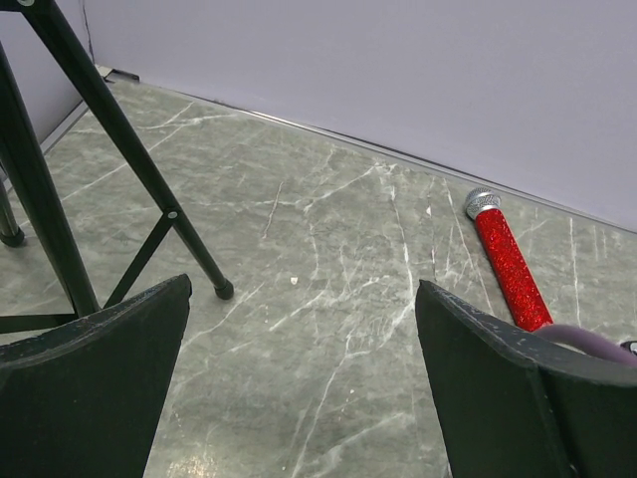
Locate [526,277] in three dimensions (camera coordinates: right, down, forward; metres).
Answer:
(0.269, 0.046, 0.499)

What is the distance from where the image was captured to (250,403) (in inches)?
13.90

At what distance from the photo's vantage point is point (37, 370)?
2.74 inches

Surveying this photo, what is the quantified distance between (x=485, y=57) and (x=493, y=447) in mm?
574

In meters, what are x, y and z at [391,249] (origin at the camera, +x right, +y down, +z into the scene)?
(0.099, 0.011, 0.517)

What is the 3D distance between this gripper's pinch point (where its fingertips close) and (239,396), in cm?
24.9

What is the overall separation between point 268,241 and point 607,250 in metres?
0.571

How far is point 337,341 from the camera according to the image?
41.4 centimetres

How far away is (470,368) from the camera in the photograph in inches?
3.75

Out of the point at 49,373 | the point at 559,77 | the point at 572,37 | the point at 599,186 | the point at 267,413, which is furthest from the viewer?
the point at 599,186

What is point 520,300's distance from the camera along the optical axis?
484mm

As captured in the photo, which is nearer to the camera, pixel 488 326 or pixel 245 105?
pixel 488 326

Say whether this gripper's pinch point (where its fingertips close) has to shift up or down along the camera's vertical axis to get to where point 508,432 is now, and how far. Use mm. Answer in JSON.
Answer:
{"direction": "down", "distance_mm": 20}

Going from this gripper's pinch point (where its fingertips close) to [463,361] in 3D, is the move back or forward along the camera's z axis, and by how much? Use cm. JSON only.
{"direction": "back", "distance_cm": 5.0}

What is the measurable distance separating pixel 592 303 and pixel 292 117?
53.3 centimetres

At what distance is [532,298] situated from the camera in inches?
18.94

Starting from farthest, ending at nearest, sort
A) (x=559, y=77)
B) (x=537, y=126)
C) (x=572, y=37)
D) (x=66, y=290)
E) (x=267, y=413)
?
(x=537, y=126), (x=559, y=77), (x=572, y=37), (x=267, y=413), (x=66, y=290)

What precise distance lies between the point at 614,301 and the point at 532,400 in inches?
25.39

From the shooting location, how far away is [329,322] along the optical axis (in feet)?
1.399

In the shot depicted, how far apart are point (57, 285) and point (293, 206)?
0.911ft

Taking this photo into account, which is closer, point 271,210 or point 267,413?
point 267,413

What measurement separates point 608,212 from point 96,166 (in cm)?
83.0

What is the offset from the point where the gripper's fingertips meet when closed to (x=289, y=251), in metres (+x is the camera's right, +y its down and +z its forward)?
(-0.028, -0.006, 0.321)

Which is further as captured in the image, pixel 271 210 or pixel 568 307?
pixel 568 307

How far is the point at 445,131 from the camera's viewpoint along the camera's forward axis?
0.628 metres

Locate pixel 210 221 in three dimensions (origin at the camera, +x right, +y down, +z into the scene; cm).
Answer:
(-12.8, -2.4, 46.8)

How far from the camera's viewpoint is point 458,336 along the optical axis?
0.104 metres
